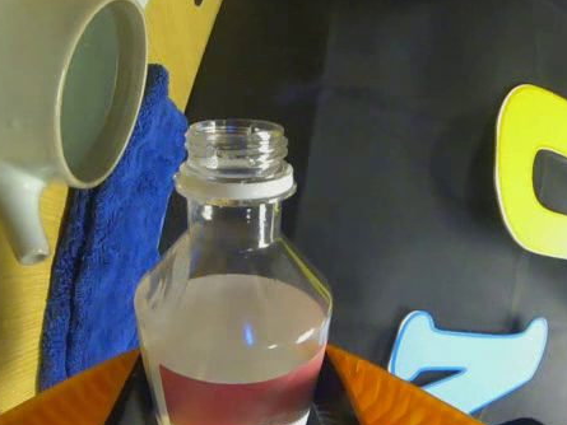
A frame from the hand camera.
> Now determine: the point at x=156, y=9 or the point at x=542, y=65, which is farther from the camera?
the point at x=542, y=65
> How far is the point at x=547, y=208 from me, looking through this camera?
~55.4 cm
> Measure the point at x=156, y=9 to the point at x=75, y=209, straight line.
~24.3 cm
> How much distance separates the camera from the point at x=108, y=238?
~21.7 cm
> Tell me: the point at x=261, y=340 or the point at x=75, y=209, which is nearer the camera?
the point at x=261, y=340
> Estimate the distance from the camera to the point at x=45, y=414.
~8.4 cm
